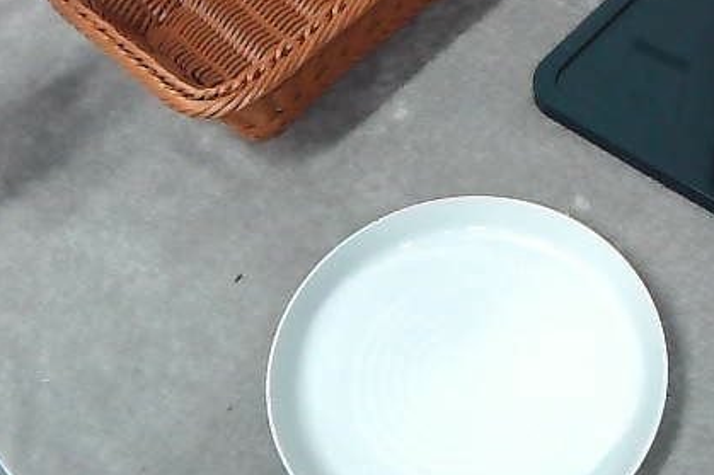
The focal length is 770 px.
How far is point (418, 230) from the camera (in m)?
0.398
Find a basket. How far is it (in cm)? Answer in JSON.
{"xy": [236, 40], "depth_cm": 48.8}
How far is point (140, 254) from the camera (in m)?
0.438
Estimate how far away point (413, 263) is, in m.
0.397
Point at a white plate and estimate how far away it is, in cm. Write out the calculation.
Location: (469, 351)
Edges: (268, 384), (665, 369)
Size in the image = sqrt((665 - 268)^2 + (384 - 369)^2) = 397 px
Real size: about 18.3 cm
Depth = focal length * real size / size in the image = 770 * 18.3 / 397 = 35.5 cm
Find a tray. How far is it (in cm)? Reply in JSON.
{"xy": [648, 91], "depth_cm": 42.0}
